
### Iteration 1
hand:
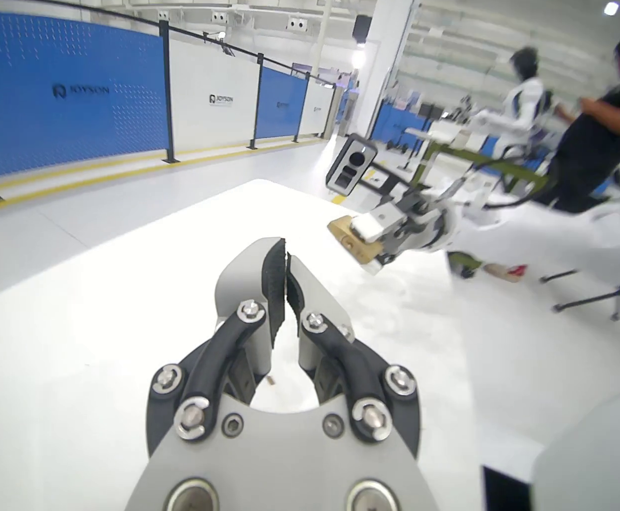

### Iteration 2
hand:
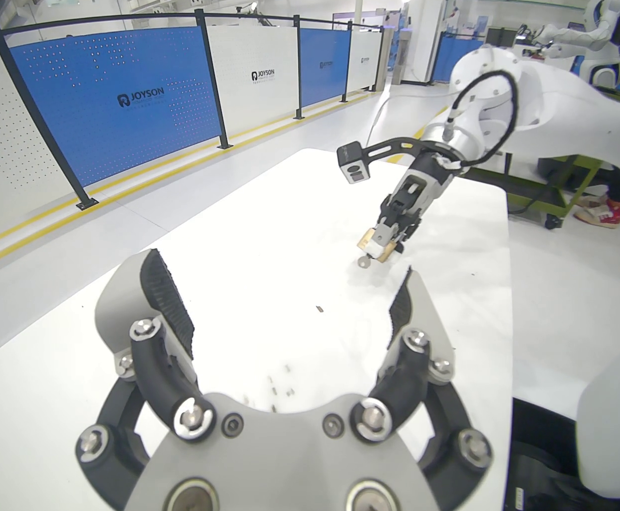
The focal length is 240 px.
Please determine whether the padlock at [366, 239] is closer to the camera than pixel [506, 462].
no
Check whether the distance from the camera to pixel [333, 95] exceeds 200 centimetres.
yes
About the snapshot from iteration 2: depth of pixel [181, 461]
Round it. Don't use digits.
five centimetres
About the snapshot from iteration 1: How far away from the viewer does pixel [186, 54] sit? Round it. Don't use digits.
two hundred centimetres
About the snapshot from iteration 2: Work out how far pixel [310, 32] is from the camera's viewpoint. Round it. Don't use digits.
two hundred ninety-three centimetres
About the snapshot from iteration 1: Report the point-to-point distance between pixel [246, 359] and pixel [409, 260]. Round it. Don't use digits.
fifty-four centimetres
